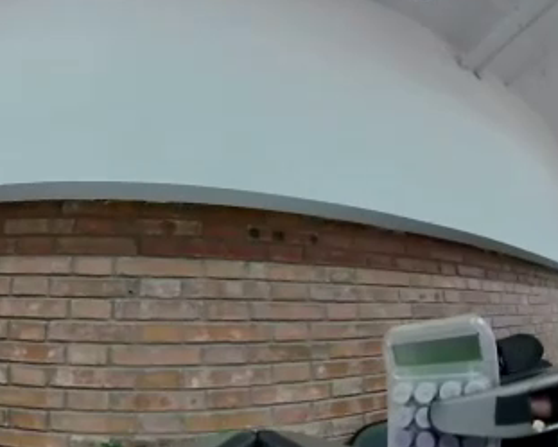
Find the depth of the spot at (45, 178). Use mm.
The camera is 530 mm from the spot at (45, 178).
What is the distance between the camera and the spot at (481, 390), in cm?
Somewhere near 14.5 cm.
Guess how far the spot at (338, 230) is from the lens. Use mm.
The spot at (338, 230) sits about 901 mm away.
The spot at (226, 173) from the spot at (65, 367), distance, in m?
0.636 m
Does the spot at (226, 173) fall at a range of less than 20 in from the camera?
no
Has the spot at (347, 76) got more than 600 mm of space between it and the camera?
yes
